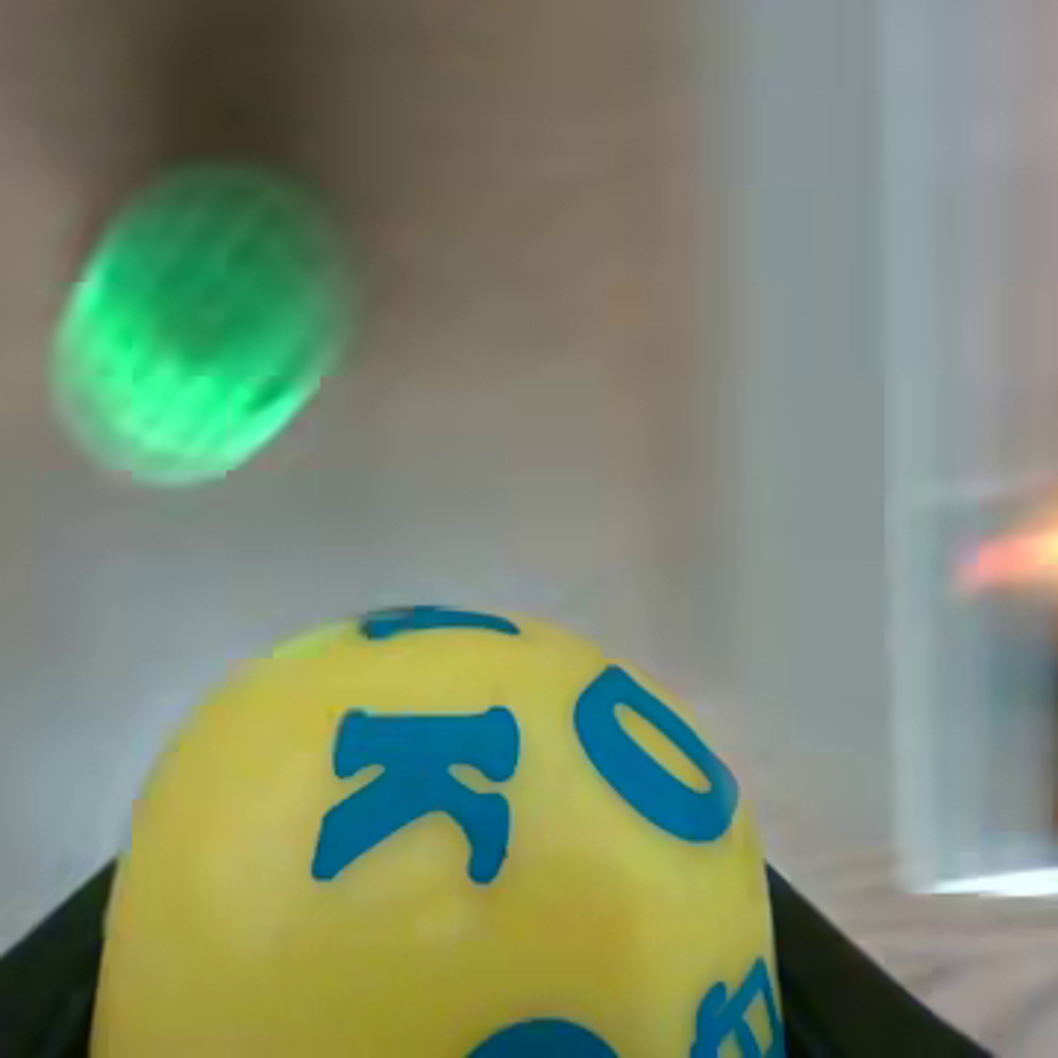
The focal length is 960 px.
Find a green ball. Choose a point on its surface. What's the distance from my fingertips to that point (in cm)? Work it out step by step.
Where the fingertips would meet: at (412, 868), depth ≈ 9.5 cm
Green ball: at (204, 318), depth ≈ 19.3 cm
Forward = object depth - fingertip depth = 19.3 - 9.5 = 9.8 cm
Right of the fingertips ≈ -4.3 cm
Down from the fingertips ≈ -7.6 cm
Distance = √(forward² + right² + down²) = √(9.8² + (-4.3)² + (-7.6)²) = 13.1 cm
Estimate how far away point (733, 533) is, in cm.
24.4
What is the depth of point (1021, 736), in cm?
26.4
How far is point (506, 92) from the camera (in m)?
0.222
